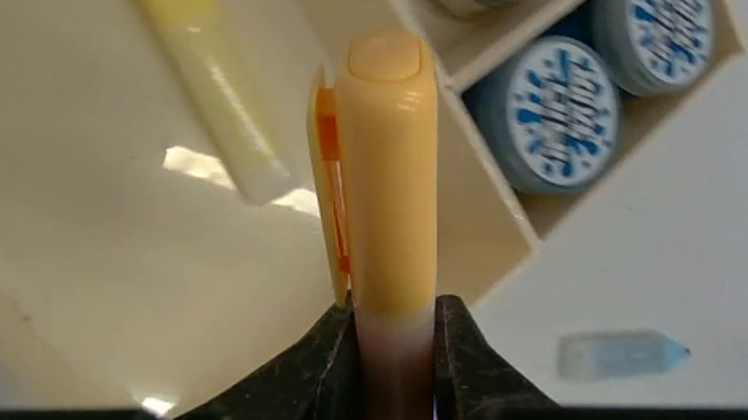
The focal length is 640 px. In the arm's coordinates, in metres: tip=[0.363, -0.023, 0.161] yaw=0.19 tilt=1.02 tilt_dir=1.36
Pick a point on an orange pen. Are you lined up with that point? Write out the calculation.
Orange pen: at (389, 166)
Going straight down, the gripper lands at: (239, 280)
Error right in the image ≈ -0.033 m (as if seen from straight overhead; perspective puts the point's pixel right of the landing spot)
Error up in the image ≈ 0.025 m
Image right, in the arm's axes = (cos(yaw), sin(yaw)) = (cos(0.19), sin(0.19)) = (0.982, 0.189)
Image up, in the arm's axes = (-sin(yaw), cos(yaw)) = (-0.189, 0.982)
Move = error right · image right + error up · image up = -0.033 · (0.982, 0.189) + 0.025 · (-0.189, 0.982) = (-0.037, 0.018) m
New position = tip + move = (0.363, -0.023) + (-0.037, 0.018) = (0.326, -0.005) m
Length of the move = √((-0.037)² + 0.018²) = 0.041 m
Lined up (within 0.02 m)? 0.041 ≥ 0.02, so no
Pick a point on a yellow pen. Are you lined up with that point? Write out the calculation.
Yellow pen: at (197, 45)
Going straight down, the gripper lands at: (239, 280)
Error right in the image ≈ -0.022 m
Error up in the image ≈ 0.090 m
Image right, in the arm's axes = (cos(yaw), sin(yaw)) = (cos(0.19), sin(0.19)) = (0.982, 0.189)
Image up, in the arm's axes = (-sin(yaw), cos(yaw)) = (-0.189, 0.982)
Move = error right · image right + error up · image up = -0.022 · (0.982, 0.189) + 0.090 · (-0.189, 0.982) = (-0.039, 0.084) m
New position = tip + move = (0.363, -0.023) + (-0.039, 0.084) = (0.324, 0.061) m
Length of the move = √((-0.039)² + 0.084²) = 0.093 m
Lined up (within 0.02 m)? 0.093 ≥ 0.02, so no
